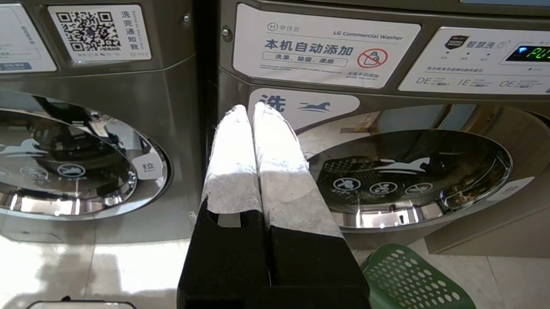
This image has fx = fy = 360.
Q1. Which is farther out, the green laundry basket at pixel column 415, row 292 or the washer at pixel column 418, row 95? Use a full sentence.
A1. In terms of distance to the camera, between the green laundry basket at pixel column 415, row 292 and the washer at pixel column 418, row 95 the larger belongs to the green laundry basket.

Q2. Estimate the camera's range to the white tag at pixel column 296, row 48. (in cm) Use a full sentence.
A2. Seen from the camera, the white tag at pixel column 296, row 48 lies at a depth of 39.9 centimeters.

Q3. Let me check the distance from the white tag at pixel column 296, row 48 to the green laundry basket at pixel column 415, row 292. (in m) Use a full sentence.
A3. The white tag at pixel column 296, row 48 and the green laundry basket at pixel column 415, row 292 sit about 0.904 meters from each other.

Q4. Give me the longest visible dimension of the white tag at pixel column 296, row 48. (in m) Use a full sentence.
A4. The physical length of the white tag at pixel column 296, row 48 comes to roughly 0.190 meters.

